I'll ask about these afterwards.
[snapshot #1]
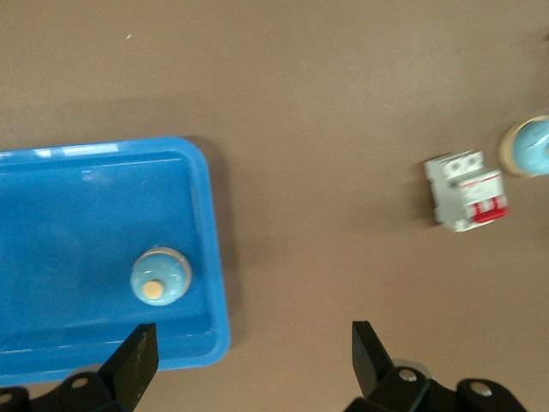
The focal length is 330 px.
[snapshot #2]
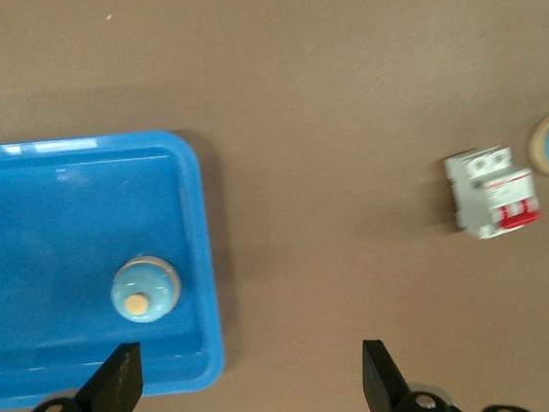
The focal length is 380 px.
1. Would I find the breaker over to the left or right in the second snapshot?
right
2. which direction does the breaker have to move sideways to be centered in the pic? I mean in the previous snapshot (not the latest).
left
